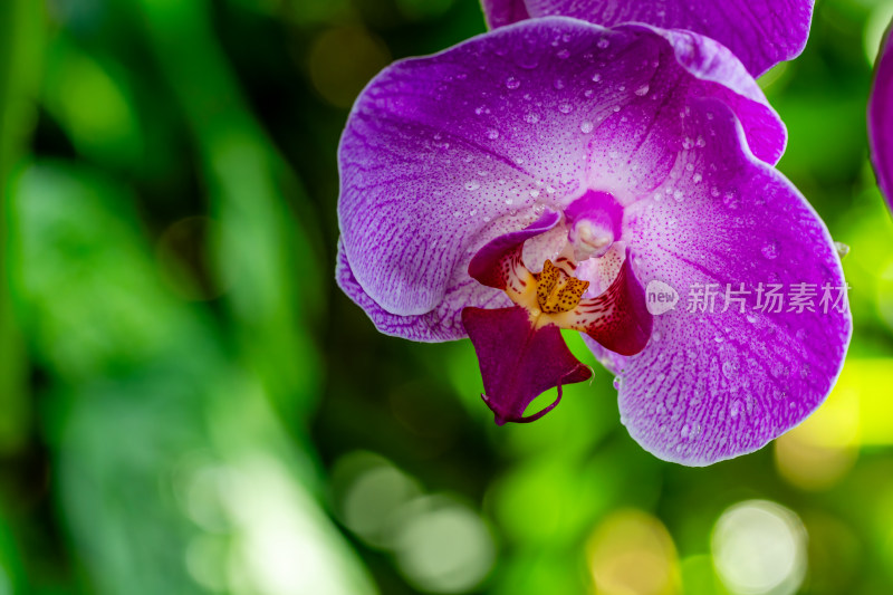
Can you tell whether the spotted petal at x=730, y=337 is broader than 20 millimeters? Answer yes or no. -> yes
Please tell me the depth of the spotted petal at x=730, y=337 as seen from the camera. -> 202 millimeters
What distance is there between the yellow orchid center at x=558, y=289 and the spotted petal at x=730, y=337? -> 27 millimeters
